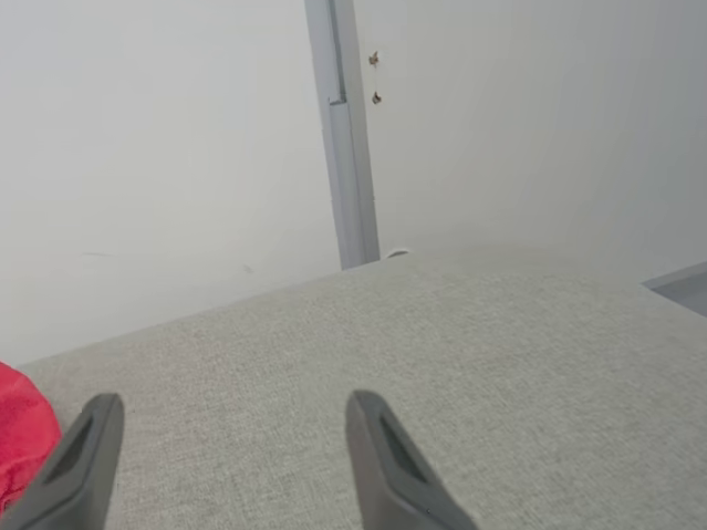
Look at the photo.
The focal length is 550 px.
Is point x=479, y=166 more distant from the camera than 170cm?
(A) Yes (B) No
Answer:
B
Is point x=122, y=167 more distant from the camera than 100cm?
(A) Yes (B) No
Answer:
B
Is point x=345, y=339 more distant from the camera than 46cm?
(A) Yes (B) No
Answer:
B
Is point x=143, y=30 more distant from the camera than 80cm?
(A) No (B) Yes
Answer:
A
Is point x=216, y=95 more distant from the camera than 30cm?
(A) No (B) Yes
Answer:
B
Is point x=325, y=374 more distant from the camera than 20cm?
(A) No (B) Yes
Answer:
B
